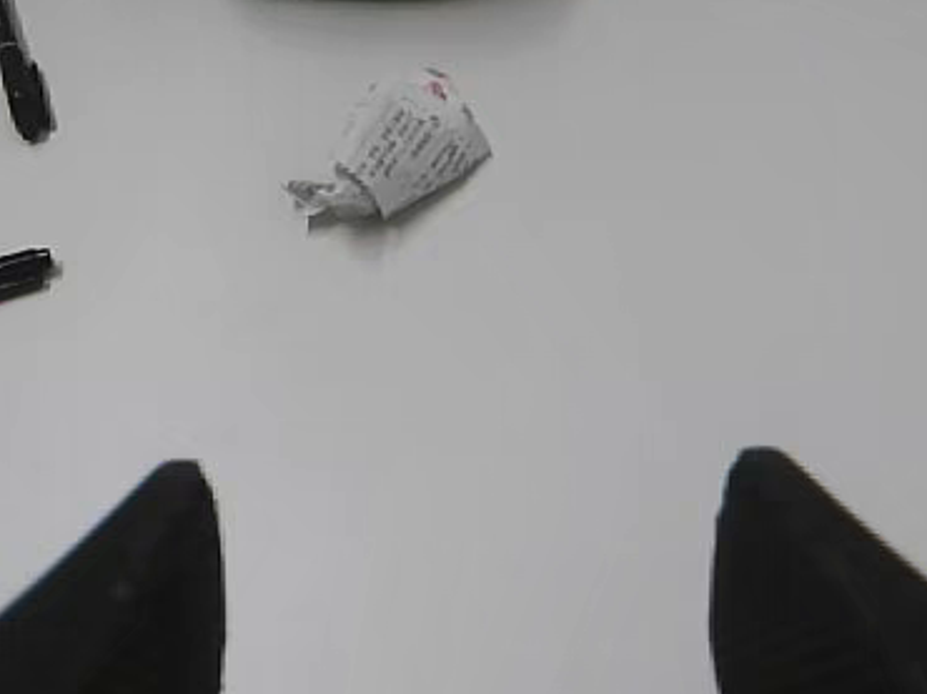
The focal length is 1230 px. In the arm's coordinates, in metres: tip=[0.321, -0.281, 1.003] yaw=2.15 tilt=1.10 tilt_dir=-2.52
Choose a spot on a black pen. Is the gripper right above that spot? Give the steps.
Black pen: at (23, 83)
Going straight down, the gripper lands: below the picture
Offset right in the picture ≈ -0.187 m
Offset up in the picture ≈ 0.311 m
Picture right, in the arm's axes = (cos(yaw), sin(yaw)) = (cos(2.15), sin(2.15)) = (-0.547, 0.837)
Picture up, in the arm's axes = (-sin(yaw), cos(yaw)) = (-0.837, -0.547)
Move = offset right · picture right + offset up · picture up = -0.187 · (-0.547, 0.837) + 0.311 · (-0.837, -0.547) = (-0.158, -0.327) m
Target = tip + move = (0.321, -0.281) + (-0.158, -0.327) = (0.163, -0.608) m
Length of the move = √((-0.158)² + (-0.327)²) = 0.363 m
Lined up (within 0.02 m)? 0.363 ≥ 0.02, so no
